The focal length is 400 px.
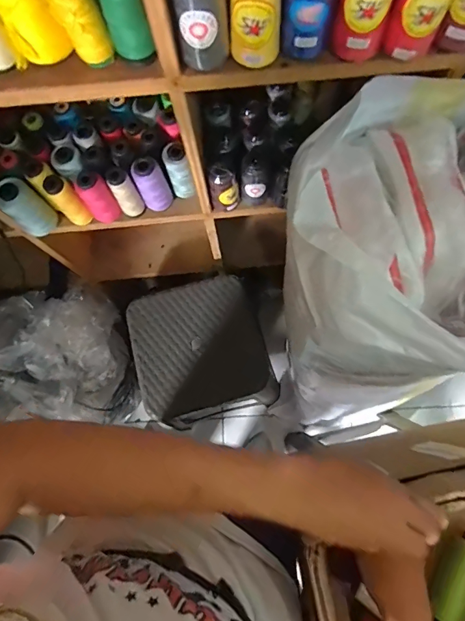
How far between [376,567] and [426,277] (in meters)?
0.32

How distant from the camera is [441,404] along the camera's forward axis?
1291 mm

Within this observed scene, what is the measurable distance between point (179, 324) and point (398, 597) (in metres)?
0.61

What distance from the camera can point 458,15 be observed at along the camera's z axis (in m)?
0.35

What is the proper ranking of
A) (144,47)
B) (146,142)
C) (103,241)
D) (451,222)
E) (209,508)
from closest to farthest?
(209,508) → (144,47) → (451,222) → (146,142) → (103,241)

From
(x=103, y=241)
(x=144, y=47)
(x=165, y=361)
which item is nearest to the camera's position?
(x=144, y=47)

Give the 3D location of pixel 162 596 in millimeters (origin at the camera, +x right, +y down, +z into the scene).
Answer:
(-47, 192, 285)

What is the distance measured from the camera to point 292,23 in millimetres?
367

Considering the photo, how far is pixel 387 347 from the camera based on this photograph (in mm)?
424

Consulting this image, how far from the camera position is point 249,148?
0.64 m

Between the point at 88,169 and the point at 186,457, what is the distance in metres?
0.50

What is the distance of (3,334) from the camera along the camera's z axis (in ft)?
3.18

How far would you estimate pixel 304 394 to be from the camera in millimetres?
969

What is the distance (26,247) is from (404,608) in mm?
931

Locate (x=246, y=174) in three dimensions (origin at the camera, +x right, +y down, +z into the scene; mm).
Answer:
(23, -224, 641)

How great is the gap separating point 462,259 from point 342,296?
149mm

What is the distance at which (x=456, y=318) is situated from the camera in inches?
17.85

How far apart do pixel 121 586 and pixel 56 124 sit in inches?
25.89

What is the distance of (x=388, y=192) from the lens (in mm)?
494

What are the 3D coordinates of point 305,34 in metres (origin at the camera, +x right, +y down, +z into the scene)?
(0.072, -0.271, 0.371)

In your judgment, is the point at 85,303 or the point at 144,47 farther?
the point at 85,303

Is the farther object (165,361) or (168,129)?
(165,361)
